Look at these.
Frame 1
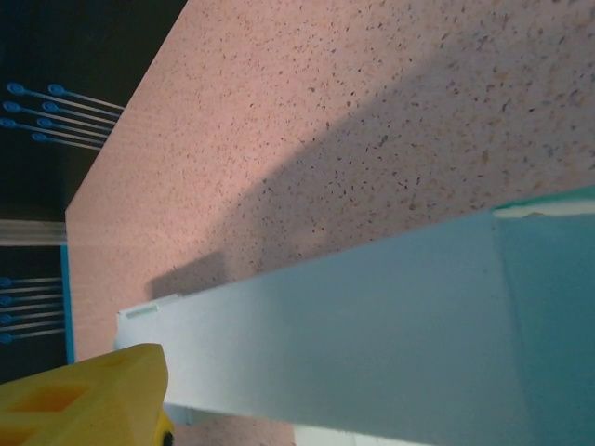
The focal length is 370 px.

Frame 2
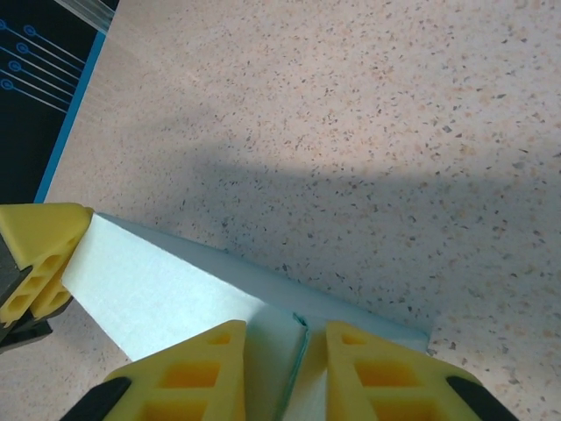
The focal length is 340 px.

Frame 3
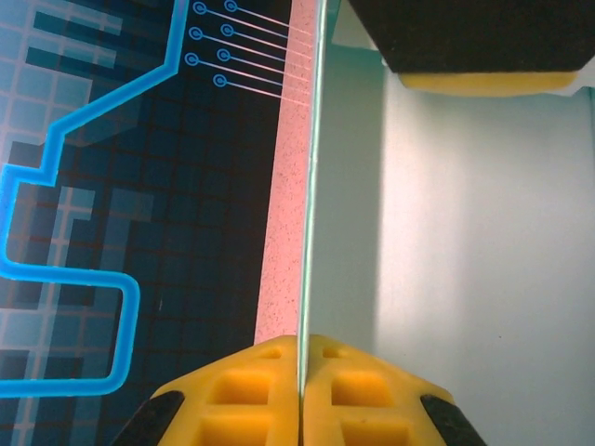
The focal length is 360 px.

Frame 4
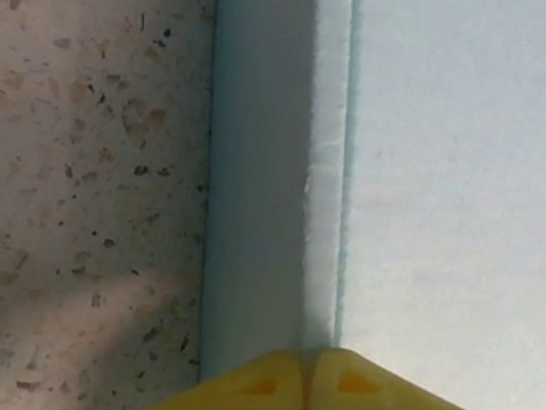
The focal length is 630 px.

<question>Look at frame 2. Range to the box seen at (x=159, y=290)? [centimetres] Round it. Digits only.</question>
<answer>13</answer>
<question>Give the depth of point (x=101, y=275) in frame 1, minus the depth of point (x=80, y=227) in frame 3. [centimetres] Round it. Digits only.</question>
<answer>17</answer>
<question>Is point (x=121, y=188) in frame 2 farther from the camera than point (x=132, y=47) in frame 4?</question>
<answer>yes</answer>
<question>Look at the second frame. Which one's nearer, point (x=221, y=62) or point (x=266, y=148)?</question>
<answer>point (x=266, y=148)</answer>
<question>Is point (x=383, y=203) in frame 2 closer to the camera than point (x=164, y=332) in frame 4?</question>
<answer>no</answer>
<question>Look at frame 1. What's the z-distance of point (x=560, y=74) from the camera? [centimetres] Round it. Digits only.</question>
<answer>15</answer>
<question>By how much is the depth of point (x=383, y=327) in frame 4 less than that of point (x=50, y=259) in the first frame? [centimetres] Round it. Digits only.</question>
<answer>68</answer>
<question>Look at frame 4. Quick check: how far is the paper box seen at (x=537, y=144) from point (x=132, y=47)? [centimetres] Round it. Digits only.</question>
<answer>8</answer>
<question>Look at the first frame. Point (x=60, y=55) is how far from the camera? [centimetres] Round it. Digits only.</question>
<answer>42</answer>
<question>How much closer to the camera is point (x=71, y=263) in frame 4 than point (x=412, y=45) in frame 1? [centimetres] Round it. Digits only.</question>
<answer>10</answer>
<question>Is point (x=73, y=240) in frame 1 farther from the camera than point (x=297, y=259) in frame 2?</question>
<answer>yes</answer>
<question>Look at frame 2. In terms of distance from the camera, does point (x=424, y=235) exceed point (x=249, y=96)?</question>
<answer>no</answer>
